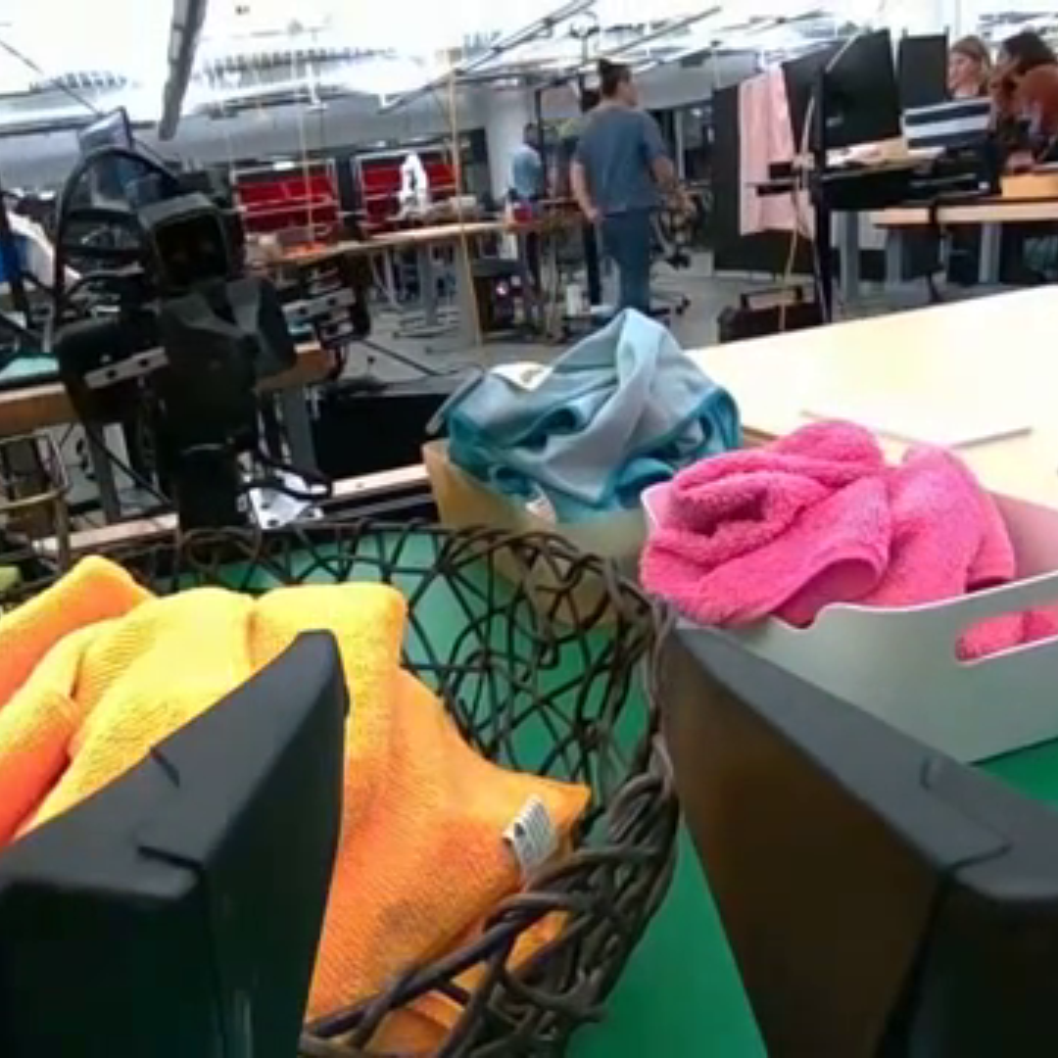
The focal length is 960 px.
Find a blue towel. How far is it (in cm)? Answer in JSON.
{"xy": [574, 436], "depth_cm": 61.3}
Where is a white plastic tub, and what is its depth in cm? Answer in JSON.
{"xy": [1012, 700], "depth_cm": 38.7}
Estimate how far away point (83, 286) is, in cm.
63.2
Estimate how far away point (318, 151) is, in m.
4.928
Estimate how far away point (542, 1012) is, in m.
0.215
